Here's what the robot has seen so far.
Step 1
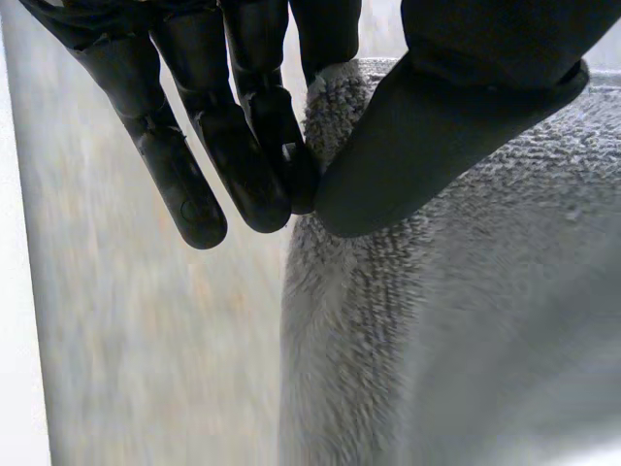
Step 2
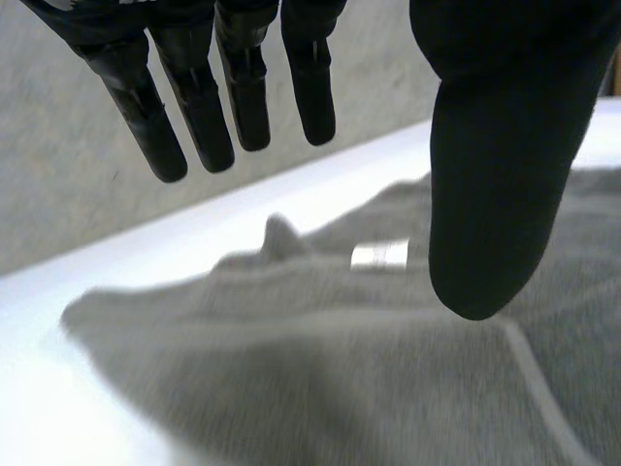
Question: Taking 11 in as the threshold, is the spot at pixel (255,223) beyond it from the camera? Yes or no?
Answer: yes

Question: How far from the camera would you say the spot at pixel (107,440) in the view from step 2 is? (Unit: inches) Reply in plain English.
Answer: Maybe 11.4 in.

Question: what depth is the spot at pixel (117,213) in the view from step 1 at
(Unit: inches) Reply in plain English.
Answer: 26.3 in or so.

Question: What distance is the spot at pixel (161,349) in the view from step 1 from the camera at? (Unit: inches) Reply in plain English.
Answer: It's roughly 24.8 in from the lens.

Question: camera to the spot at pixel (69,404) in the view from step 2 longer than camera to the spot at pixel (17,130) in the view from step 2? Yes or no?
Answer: no

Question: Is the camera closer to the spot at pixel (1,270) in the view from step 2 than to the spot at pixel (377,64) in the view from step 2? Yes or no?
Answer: yes

